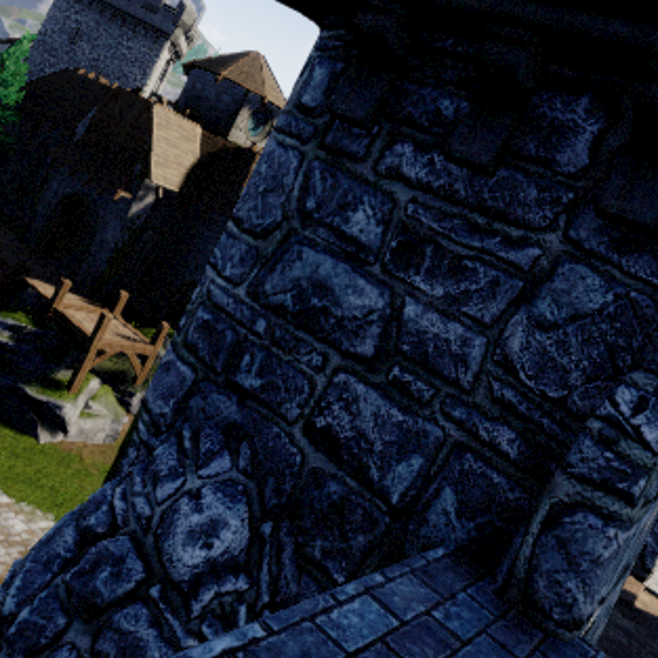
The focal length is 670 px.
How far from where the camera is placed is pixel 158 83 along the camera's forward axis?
5829 cm

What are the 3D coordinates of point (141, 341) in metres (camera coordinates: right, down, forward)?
(-7.68, 0.32, 27.98)

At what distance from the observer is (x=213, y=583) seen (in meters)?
4.58

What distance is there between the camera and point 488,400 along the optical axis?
13.5ft

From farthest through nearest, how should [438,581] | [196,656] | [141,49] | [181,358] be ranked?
[141,49] → [181,358] → [438,581] → [196,656]

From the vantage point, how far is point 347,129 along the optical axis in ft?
15.8

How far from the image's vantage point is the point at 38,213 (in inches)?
1270

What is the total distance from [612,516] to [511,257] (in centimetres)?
148

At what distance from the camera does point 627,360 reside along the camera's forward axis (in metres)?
3.73

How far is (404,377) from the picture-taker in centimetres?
439

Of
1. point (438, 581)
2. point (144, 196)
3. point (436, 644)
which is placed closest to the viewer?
point (436, 644)

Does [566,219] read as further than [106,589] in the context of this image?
No

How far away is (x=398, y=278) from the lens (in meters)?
4.48

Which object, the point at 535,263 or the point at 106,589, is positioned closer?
the point at 535,263

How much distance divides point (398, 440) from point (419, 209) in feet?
4.89

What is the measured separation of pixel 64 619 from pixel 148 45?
189 ft

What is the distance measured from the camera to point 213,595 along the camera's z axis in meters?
4.56

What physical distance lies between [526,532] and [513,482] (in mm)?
308

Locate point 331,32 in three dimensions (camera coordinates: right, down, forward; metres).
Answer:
(0.02, -2.37, 5.03)

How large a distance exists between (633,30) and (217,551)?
3999 millimetres

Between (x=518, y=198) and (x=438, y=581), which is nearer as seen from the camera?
(x=438, y=581)

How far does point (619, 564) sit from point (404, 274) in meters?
2.06

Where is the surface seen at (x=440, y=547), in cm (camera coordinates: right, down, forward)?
(62, 118, 404)
